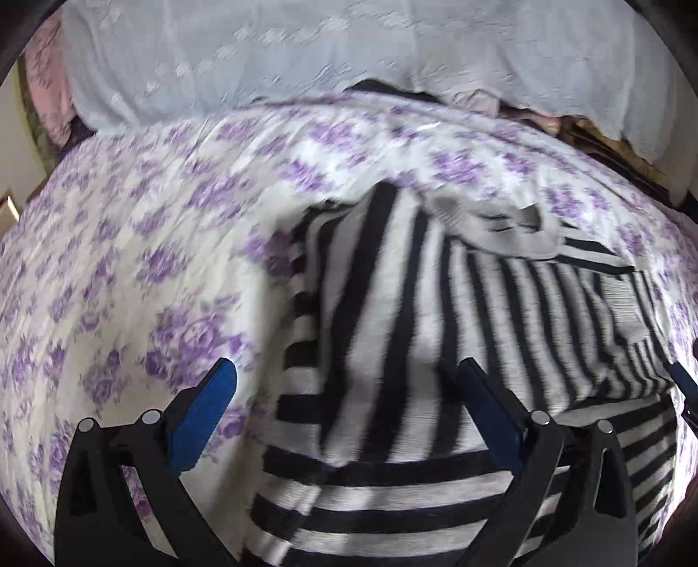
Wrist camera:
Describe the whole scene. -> A black and grey striped garment lies partly folded on a white sheet with purple flowers. Black gripper fingers with blue inner pads reach in from the bottom and right edges. Pale cloth hangs behind the bed, with other fabrics showing around it.
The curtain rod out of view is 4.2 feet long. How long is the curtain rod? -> The curtain rod is 4.2 feet long.
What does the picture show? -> A gripper is held over a black and grey striped garment lying partly folded on a bed with a floral sheet.
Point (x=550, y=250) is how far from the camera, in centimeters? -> That's 20.4 centimeters.
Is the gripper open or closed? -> It is open.
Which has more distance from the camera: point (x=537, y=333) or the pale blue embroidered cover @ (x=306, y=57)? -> the pale blue embroidered cover @ (x=306, y=57)
